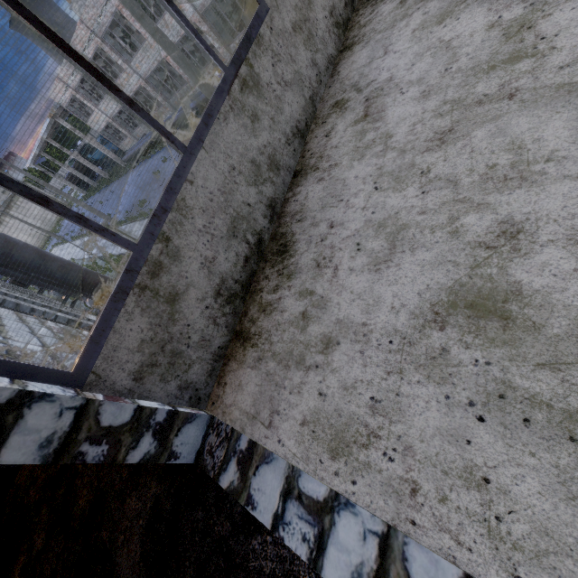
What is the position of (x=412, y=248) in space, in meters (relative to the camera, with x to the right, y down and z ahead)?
(0.66, -0.21, 1.54)

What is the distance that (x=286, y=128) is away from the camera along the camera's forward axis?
2.50m

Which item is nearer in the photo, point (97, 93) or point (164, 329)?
point (164, 329)

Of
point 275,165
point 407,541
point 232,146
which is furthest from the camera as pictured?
point 275,165

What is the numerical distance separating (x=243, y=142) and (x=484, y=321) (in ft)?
6.39

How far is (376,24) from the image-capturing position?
2748 millimetres

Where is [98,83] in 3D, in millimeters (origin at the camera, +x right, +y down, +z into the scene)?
(-987, -1067, 1501)

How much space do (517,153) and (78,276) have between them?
812cm

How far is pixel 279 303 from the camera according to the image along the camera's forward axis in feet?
6.57

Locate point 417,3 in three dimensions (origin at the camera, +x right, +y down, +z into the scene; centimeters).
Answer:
(110, -243, 246)

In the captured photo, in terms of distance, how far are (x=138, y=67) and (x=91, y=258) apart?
16.3 meters

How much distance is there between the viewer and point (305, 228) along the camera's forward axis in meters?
2.16

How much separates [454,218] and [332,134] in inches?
57.0

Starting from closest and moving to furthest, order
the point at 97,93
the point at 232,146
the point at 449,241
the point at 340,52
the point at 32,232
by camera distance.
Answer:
the point at 449,241 < the point at 232,146 < the point at 340,52 < the point at 97,93 < the point at 32,232

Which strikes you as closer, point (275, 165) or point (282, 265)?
point (282, 265)

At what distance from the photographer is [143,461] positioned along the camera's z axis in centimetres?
163

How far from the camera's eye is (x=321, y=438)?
55.9 inches

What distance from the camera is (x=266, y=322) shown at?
200 centimetres

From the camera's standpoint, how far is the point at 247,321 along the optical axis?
7.00ft

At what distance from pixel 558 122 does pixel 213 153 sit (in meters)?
1.89

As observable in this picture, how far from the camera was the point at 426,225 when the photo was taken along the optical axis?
1.54 m

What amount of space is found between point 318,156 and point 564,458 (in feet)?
7.67

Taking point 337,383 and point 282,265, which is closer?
point 337,383
